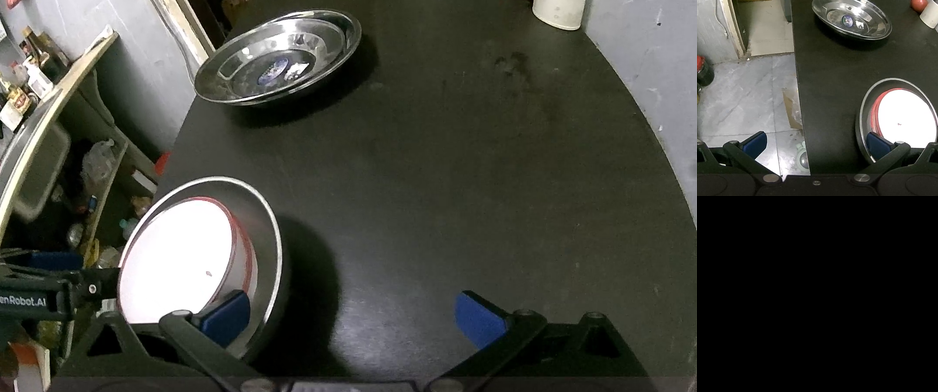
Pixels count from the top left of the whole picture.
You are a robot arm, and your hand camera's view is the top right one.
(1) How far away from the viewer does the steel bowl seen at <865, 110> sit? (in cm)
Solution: About 17.0 centimetres from the camera.
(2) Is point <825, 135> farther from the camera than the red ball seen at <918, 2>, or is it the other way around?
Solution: The red ball seen at <918, 2>, by depth.
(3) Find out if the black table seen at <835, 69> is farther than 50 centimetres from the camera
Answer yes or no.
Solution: No
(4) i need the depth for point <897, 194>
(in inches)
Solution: It's 1.8 inches away.
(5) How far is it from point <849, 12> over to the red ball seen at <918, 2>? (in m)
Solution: I'd say 0.320 metres.
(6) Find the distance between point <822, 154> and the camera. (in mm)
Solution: 184 millimetres from the camera.
